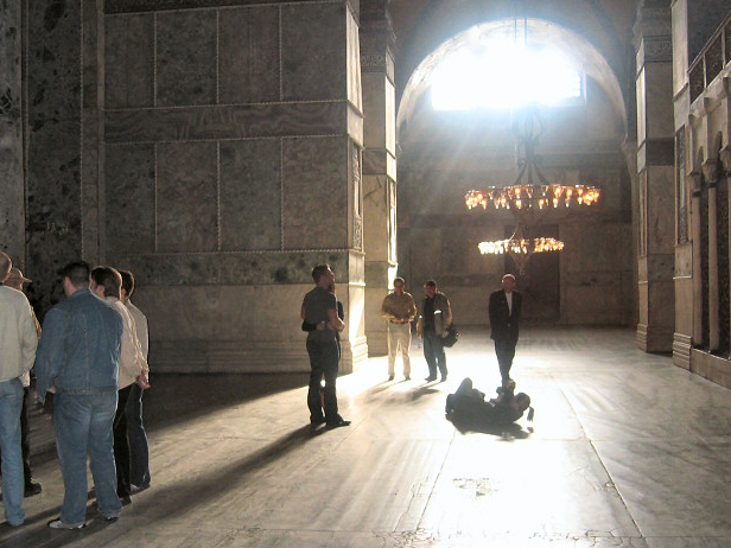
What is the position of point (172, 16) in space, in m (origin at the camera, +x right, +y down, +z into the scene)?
(-3.18, -4.25, 14.22)

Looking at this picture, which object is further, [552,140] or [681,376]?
[552,140]

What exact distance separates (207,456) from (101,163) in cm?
841

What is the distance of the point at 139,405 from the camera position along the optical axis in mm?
5954

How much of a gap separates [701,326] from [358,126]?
262 inches

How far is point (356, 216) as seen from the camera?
14578 mm

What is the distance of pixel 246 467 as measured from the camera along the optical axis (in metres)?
6.54

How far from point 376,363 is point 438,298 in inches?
128

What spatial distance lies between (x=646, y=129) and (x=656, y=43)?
1.75 m

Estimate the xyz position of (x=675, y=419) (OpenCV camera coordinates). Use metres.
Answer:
(3.20, 1.50, 8.87)

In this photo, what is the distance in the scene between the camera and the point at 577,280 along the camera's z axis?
28.9 m

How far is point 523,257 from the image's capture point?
67.5 ft

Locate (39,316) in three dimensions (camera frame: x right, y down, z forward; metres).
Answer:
(-3.28, 0.42, 8.55)

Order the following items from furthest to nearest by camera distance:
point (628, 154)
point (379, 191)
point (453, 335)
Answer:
point (628, 154) > point (379, 191) > point (453, 335)

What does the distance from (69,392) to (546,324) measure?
2540 centimetres

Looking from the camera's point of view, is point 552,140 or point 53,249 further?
point 552,140

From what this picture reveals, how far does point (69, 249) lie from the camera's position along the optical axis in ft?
27.5

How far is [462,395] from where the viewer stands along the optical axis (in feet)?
29.4

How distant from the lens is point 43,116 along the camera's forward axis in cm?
844

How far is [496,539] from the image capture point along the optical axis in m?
4.59

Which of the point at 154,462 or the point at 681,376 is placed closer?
the point at 154,462

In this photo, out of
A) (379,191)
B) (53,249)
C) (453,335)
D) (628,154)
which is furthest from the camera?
(628,154)

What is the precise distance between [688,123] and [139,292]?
9542mm
